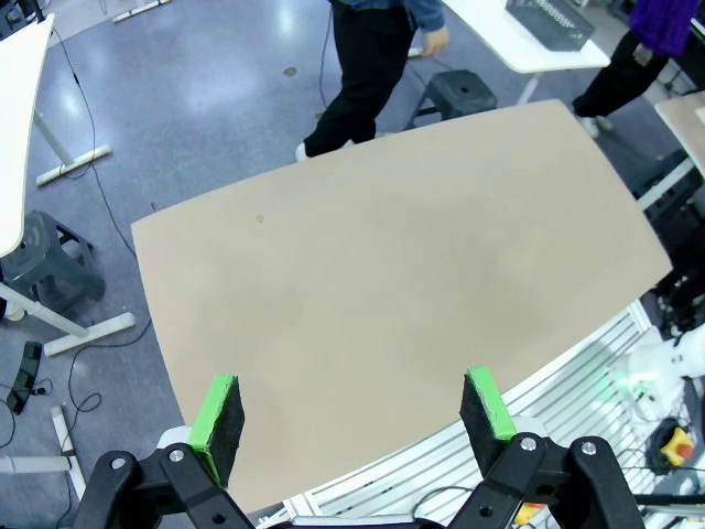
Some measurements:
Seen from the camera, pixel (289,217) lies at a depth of 0.78 m.
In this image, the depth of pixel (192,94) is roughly 2.03 m.
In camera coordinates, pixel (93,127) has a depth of 1.90 m.
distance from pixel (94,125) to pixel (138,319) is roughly 1.28 m
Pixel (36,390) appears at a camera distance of 1.33 m.
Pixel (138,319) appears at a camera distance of 1.54 m.
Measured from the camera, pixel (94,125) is 1.90 m away.
